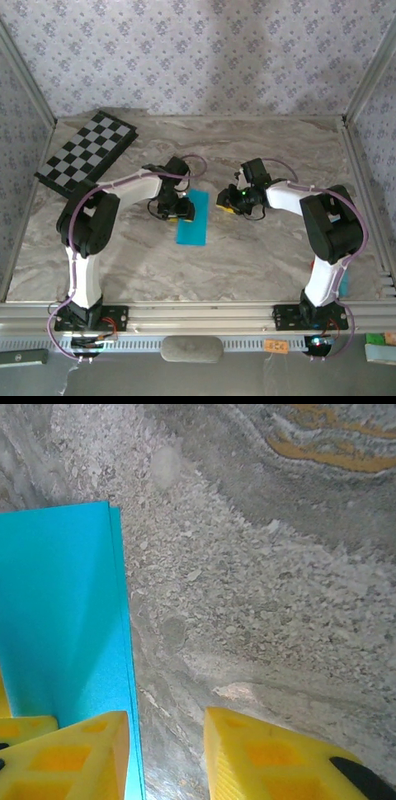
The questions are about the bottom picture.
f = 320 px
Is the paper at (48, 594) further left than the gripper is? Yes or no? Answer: Yes.
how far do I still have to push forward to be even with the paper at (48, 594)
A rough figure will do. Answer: 7 cm in the pointing direction.
